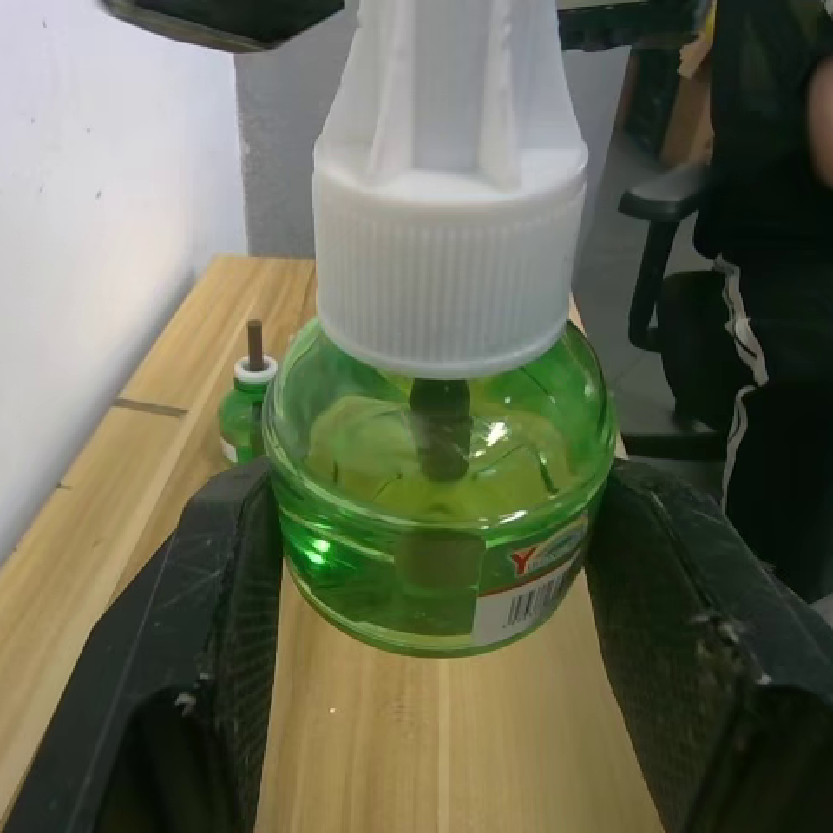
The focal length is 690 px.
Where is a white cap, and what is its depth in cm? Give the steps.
Pixel: (452, 155)
Edge pixels: (314, 189), (583, 189)
Apparent size = 583 - 314 = 269 px
Actual size: about 2.5 cm
Depth = focal length * actual size / apparent size = 690 * 2.5 / 269 = 6.4 cm
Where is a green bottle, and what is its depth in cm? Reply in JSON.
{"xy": [439, 426], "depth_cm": 7.2}
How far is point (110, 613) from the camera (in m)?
0.066
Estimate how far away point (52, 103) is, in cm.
34.7
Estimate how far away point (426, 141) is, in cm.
6.0
